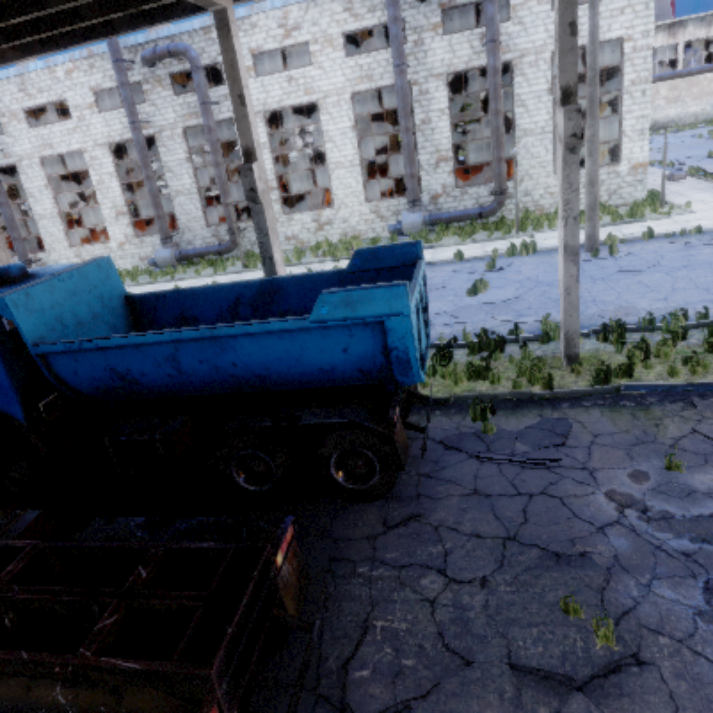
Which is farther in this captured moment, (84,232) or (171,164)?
(84,232)

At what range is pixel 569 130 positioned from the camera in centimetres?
1019

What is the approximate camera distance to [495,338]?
13179 millimetres

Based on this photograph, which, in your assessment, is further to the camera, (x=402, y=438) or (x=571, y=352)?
(x=571, y=352)

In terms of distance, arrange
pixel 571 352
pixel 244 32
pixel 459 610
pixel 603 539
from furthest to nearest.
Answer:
pixel 244 32 → pixel 571 352 → pixel 603 539 → pixel 459 610

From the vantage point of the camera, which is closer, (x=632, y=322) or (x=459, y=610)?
(x=459, y=610)

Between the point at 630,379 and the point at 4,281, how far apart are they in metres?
11.2

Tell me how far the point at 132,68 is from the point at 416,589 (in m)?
30.6

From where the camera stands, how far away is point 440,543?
24.3 ft

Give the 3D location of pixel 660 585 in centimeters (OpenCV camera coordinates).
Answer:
(329, 251, 632)

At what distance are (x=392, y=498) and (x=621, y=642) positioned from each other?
354cm

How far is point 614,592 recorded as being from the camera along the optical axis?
6306mm

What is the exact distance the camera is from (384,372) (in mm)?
7979

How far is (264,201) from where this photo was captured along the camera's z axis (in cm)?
1174

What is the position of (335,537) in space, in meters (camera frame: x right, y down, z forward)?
(-0.31, 2.52, 7.79)

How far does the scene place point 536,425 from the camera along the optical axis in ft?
31.9

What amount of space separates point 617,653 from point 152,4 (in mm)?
12069

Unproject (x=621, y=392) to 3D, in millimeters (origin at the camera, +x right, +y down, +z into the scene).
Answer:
(4739, 663, 10547)

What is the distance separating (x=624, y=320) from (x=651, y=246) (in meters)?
8.42

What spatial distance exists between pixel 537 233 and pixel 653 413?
1568 centimetres

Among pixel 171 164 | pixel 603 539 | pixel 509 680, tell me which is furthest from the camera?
pixel 171 164

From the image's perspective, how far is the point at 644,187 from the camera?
27.3m

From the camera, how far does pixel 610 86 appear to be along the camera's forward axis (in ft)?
103
